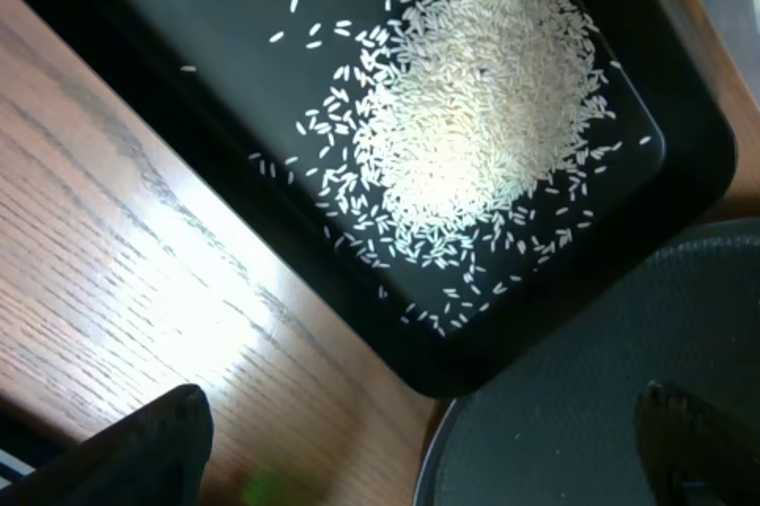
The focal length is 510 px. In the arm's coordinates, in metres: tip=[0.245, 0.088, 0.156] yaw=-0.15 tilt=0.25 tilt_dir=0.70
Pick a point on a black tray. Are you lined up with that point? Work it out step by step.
Black tray: pixel (158, 8)
Where the gripper would land: (371, 206)
Offset right in the image ≈ -0.089 m
Offset up in the image ≈ 0.090 m
Image right, in the arm's axes = (cos(yaw), sin(yaw)) = (cos(-0.15), sin(-0.15)) = (0.989, -0.149)
Image up, in the arm's axes = (-sin(yaw), cos(yaw)) = (0.149, 0.989)
Move = offset right × image right + offset up × image up = -0.089 × (0.989, -0.149) + 0.090 × (0.149, 0.989) = (-0.075, 0.102) m
New position = tip + move = (0.245, 0.088) + (-0.075, 0.102) = (0.170, 0.190) m
Distance to move = √((-0.075)² + 0.102²) = 0.127 m
Lined up (within 0.02 m)? 0.127 ≥ 0.02, so no
